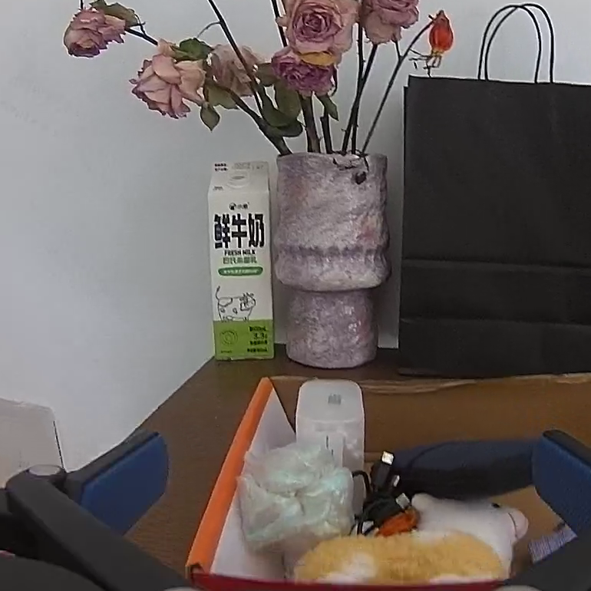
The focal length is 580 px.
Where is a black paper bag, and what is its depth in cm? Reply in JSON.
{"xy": [518, 234], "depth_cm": 60.1}
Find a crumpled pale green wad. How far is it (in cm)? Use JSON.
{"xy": [295, 495], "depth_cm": 27.5}
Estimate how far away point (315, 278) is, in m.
0.63
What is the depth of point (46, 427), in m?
0.88
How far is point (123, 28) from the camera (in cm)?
53.8
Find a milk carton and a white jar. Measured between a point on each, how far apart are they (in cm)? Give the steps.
Milk carton: at (242, 272), depth ≈ 66.6 cm
White jar: at (330, 422), depth ≈ 33.7 cm
Difference across the image ≈ 15.4 cm
Depth difference = 66.6 - 33.7 = 32.9 cm
Straight-line distance = √(difference across the image² + depth difference²) = √(15.4² + 32.9²) = 36.3 cm
